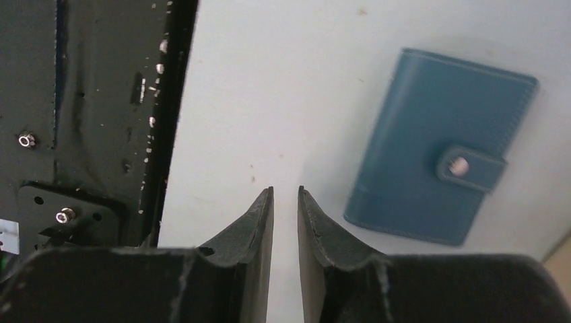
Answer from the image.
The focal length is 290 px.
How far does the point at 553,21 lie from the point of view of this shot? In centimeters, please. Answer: 15.4 centimeters
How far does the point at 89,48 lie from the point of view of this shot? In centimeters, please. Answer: 16.8 centimeters
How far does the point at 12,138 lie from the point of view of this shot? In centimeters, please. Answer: 18.6 centimeters
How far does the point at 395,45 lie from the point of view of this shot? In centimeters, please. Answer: 16.2 centimeters
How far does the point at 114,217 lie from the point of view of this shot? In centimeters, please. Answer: 20.4 centimeters
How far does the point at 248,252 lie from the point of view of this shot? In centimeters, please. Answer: 7.4 centimeters
